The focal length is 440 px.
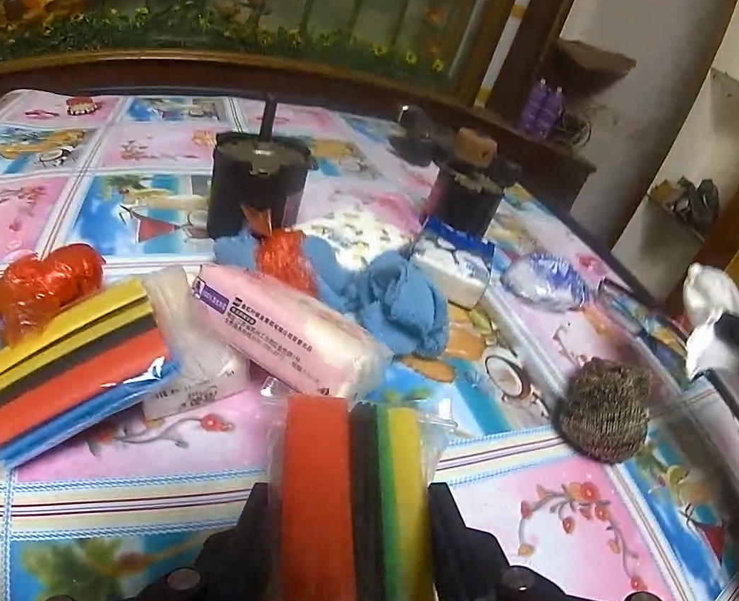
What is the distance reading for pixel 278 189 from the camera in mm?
247

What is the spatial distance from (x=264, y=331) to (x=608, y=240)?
1654 millimetres

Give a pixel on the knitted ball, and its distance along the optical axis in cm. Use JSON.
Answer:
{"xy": [606, 406], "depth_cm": 19.9}

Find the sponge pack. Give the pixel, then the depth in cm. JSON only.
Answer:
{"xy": [355, 524], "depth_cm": 9.8}

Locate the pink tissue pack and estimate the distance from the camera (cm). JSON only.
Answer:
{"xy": [292, 336], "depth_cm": 15.9}

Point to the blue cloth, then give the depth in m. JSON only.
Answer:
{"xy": [403, 303], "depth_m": 0.202}

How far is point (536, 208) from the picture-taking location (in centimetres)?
55.7

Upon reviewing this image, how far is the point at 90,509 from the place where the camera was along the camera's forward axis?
116 millimetres

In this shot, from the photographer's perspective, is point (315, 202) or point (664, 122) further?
point (664, 122)

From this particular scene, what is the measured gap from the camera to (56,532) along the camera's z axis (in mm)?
104

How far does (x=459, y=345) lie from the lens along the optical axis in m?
0.257

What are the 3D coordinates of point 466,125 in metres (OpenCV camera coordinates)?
(0.345, -0.634, 1.461)

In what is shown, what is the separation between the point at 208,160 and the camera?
37.2cm

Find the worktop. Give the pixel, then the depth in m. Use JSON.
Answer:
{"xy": [566, 513], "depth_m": 0.178}

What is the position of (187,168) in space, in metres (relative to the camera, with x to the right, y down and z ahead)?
(-0.155, -0.121, 0.349)

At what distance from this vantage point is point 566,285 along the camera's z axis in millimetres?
331

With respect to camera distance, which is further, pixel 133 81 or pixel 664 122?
pixel 664 122

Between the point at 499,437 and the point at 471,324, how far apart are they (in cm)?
9.0

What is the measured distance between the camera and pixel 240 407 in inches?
6.82

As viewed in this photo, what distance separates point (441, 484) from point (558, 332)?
23.8 centimetres

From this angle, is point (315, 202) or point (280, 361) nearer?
point (280, 361)

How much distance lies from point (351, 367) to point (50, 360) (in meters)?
0.114
